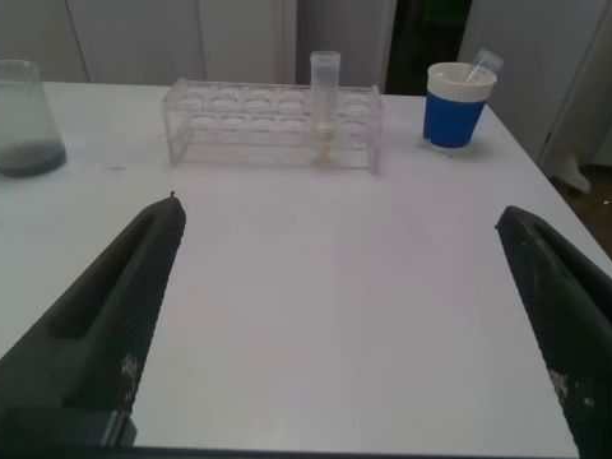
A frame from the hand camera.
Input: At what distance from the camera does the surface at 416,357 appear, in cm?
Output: 28.8
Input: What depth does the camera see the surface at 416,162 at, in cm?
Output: 49.7
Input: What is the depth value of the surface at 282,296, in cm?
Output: 32.8
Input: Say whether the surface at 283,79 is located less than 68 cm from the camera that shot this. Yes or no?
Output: No.
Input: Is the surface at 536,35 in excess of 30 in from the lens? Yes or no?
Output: Yes.
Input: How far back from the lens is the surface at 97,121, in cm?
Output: 56.4
